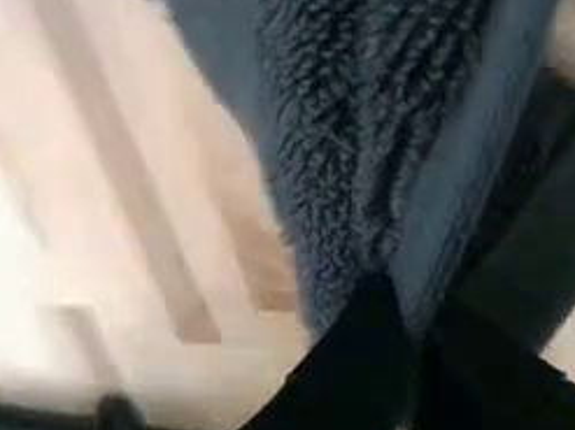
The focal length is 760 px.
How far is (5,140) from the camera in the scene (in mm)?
295

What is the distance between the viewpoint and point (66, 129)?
276 mm

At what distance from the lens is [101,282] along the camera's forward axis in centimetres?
31.0

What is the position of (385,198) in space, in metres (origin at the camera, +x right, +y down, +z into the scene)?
(0.014, -0.002, 0.108)

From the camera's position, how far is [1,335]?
366mm

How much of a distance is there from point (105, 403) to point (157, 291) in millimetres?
86

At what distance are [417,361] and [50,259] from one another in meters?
0.256

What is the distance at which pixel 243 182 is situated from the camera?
249mm

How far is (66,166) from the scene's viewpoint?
0.286 m

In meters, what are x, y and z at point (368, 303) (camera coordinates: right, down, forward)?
(0.010, 0.011, 0.095)

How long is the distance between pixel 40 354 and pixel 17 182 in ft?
0.310

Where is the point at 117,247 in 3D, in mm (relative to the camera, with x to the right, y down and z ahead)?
(-65, 12, 295)

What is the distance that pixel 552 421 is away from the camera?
0.214 ft

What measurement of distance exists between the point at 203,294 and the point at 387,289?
190 mm

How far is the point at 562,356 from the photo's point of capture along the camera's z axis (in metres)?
0.223

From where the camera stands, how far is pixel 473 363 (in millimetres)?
78
